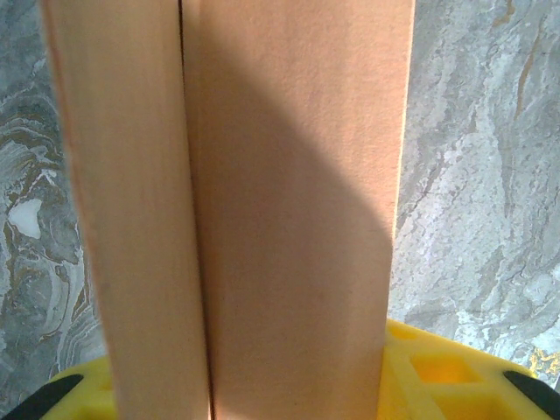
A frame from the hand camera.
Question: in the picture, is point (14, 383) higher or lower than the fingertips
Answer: lower

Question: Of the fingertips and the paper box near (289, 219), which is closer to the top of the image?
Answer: the paper box near (289, 219)

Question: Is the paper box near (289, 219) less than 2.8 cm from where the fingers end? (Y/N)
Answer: N

